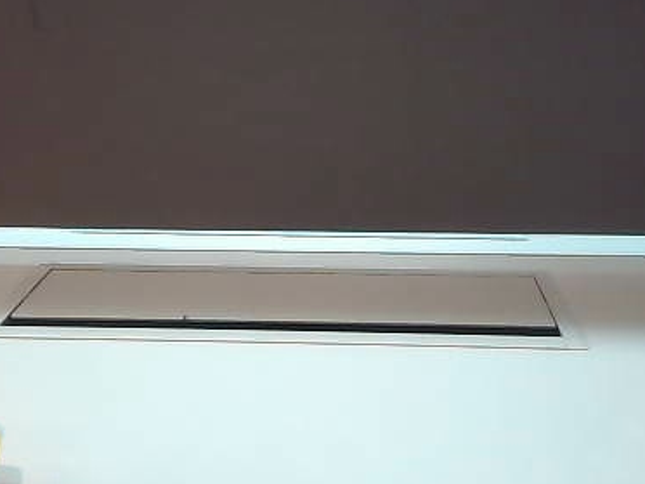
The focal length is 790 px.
[request] Find the depth of the spot at pixel x=18, y=330. In metres, please. No need to be exact. Format: JSON
[reply] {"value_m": 0.52}
[request] Next: depth of the spot at pixel x=326, y=13 minus depth of the spot at pixel x=314, y=403. In metres, please. No need to be exact. Format: JSON
[reply] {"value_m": 0.12}
[request] Tell me the distance from the camera to the spot at pixel x=26, y=464. In metres, please. No need to be exact. Format: JSON
[reply] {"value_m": 0.39}
